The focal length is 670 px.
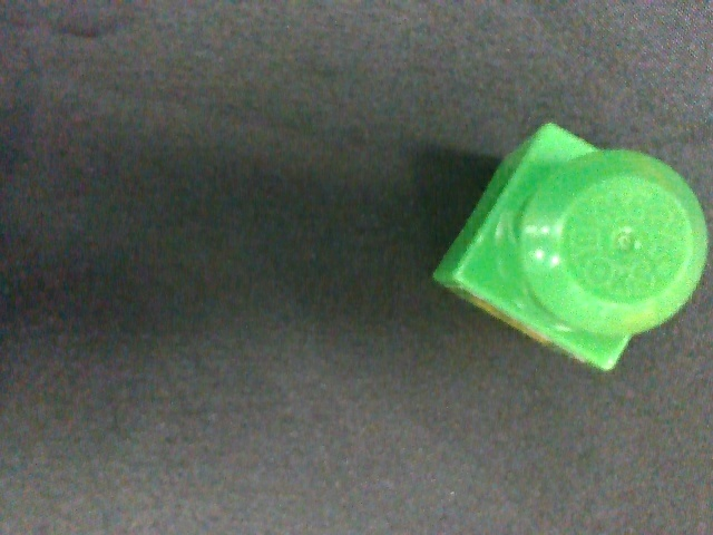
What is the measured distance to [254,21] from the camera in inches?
5.97

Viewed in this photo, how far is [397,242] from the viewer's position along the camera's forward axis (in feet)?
0.495

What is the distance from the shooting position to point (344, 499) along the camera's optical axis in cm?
15.1

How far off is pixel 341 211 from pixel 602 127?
6.0cm

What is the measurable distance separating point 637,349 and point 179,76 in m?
0.118

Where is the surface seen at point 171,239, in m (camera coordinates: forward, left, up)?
(0.152, 0.042, 0.007)

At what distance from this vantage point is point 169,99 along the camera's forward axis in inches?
5.98

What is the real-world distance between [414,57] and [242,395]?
0.084m

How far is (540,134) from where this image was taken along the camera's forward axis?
114 millimetres

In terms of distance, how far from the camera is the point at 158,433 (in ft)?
0.497

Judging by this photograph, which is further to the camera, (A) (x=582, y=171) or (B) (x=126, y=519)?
(B) (x=126, y=519)

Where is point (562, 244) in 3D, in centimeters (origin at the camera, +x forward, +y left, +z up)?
(9.5, -2.8, 0.3)

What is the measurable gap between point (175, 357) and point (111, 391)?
0.052 feet

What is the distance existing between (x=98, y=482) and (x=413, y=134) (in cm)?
10.4

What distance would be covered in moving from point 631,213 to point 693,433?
0.260ft

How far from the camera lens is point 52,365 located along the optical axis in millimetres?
152

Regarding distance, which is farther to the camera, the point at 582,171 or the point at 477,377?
the point at 477,377

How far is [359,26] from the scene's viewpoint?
0.151 meters

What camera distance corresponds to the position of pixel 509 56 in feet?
0.493

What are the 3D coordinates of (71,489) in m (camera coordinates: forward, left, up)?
(0.152, 0.063, -0.049)
